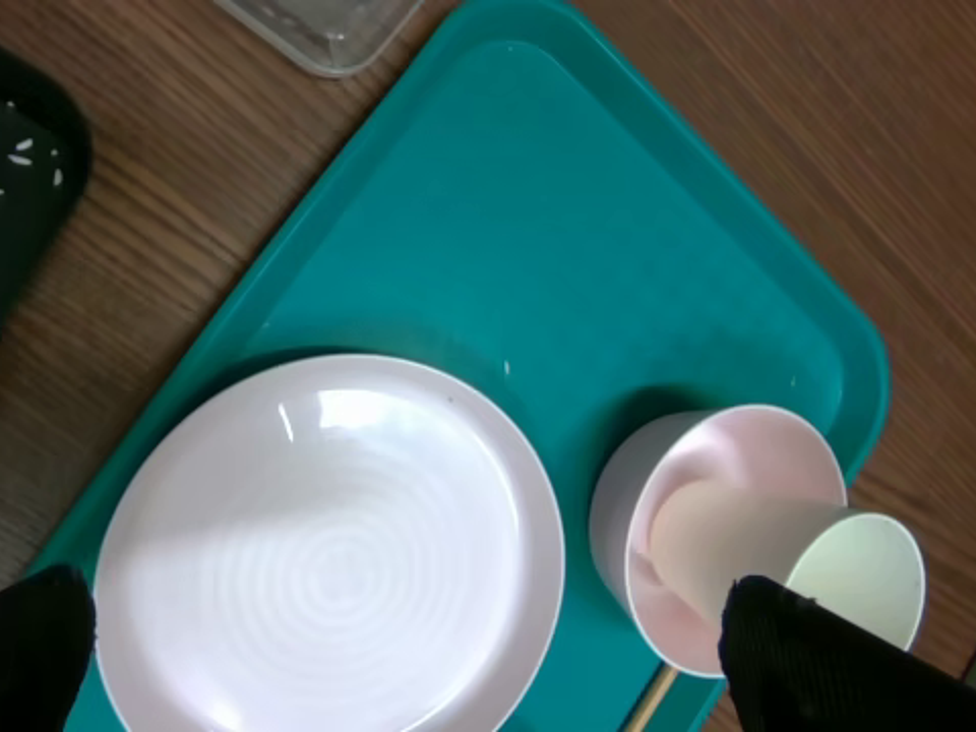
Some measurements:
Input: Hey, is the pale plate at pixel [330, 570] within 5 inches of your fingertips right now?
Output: No
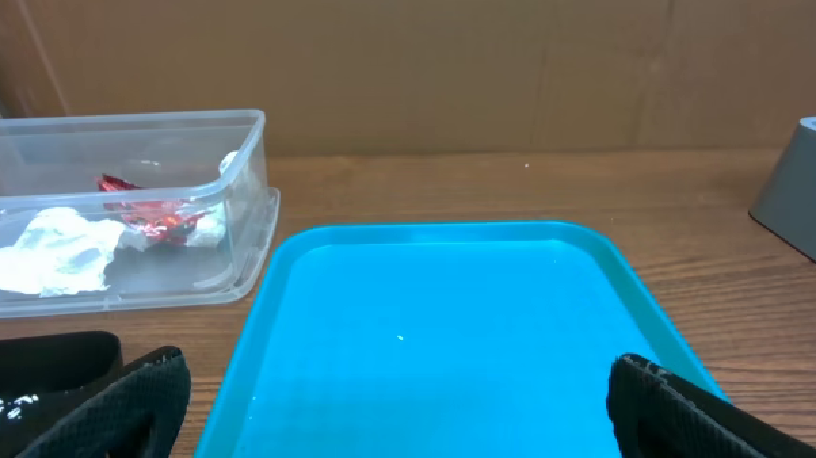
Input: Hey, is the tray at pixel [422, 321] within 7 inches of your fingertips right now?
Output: No
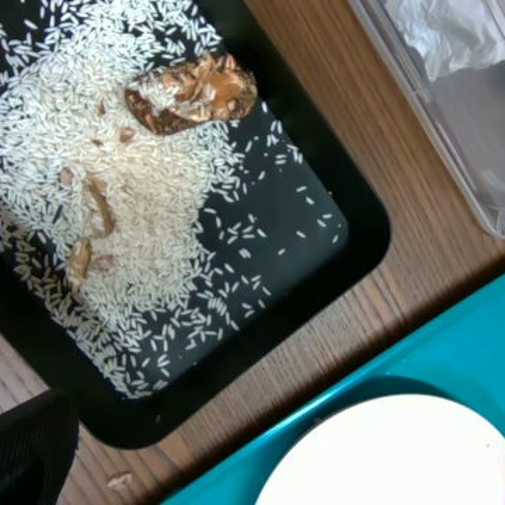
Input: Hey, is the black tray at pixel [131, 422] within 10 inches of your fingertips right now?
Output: Yes
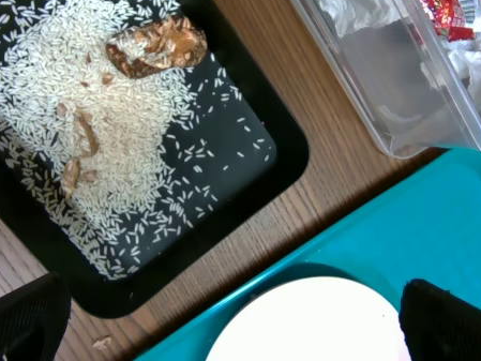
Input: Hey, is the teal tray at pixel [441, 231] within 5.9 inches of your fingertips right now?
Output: No
